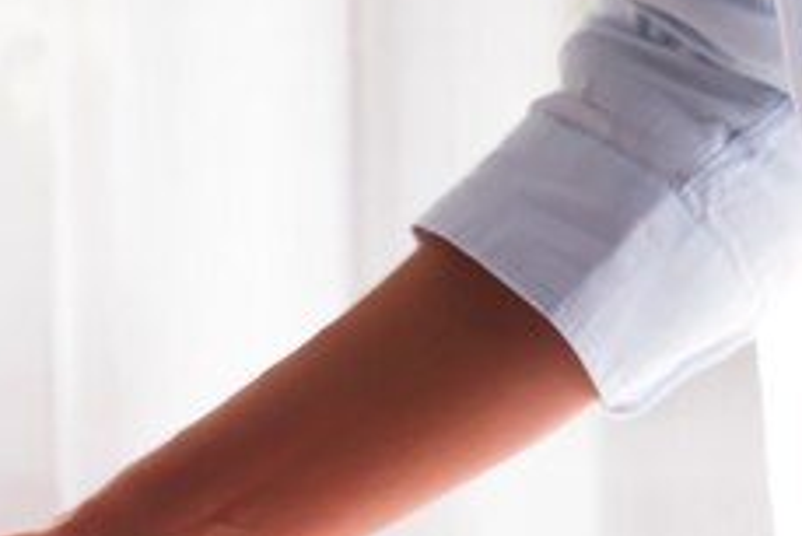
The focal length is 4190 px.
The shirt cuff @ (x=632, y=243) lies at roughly one hundred forty-eight centimetres from the camera.
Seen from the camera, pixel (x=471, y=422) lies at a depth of one hundred forty-nine centimetres.
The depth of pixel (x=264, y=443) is one hundred forty-seven centimetres.
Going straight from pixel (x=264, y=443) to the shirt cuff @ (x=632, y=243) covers fifteen centimetres.
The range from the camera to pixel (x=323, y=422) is one hundred forty-seven centimetres.
